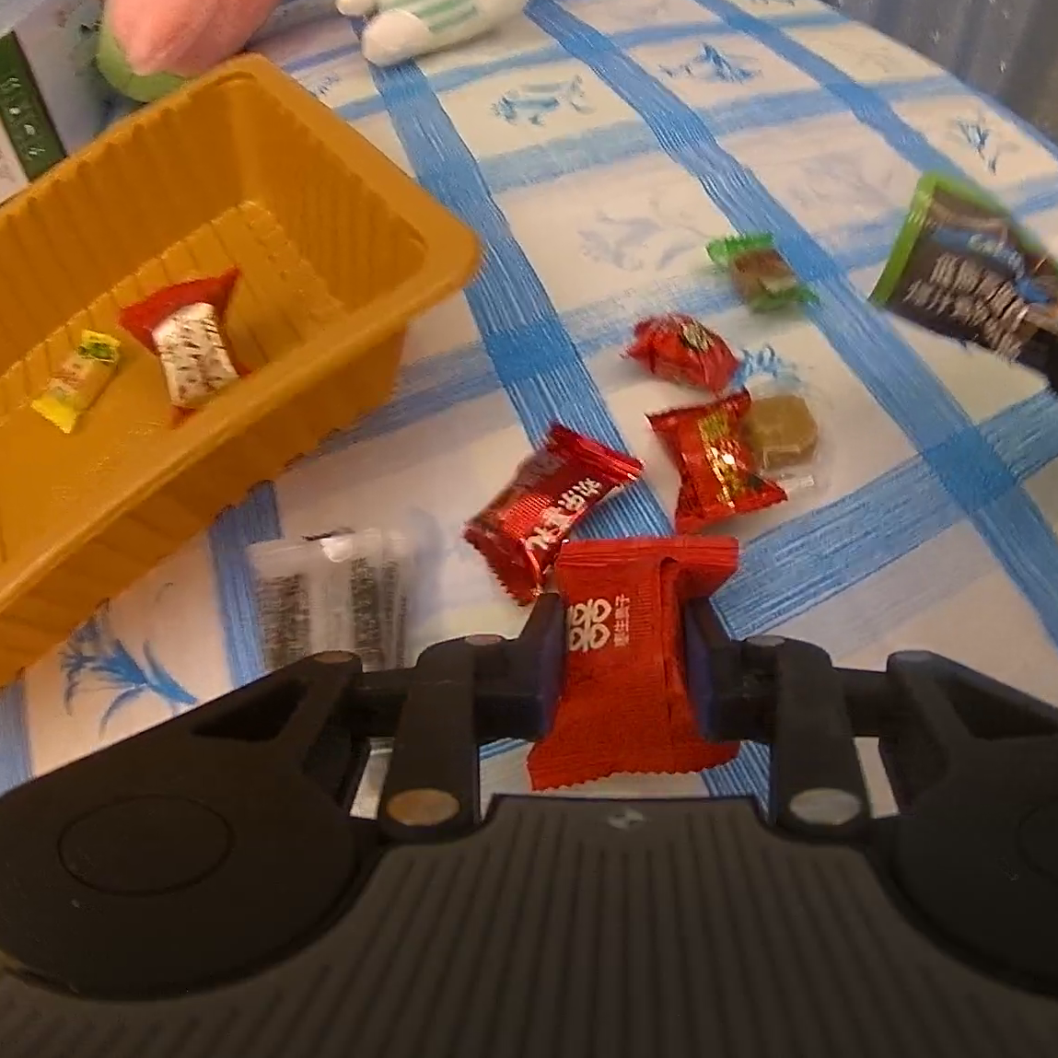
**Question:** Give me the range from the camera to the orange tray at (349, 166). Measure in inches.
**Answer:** ~8.0in.

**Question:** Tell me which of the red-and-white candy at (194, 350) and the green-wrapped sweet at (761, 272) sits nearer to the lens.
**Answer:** The red-and-white candy.

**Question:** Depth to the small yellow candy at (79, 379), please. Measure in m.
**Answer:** ~0.213m.

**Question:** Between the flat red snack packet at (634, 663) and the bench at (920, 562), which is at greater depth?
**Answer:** The bench.

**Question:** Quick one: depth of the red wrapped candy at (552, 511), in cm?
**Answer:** ~19.2cm.

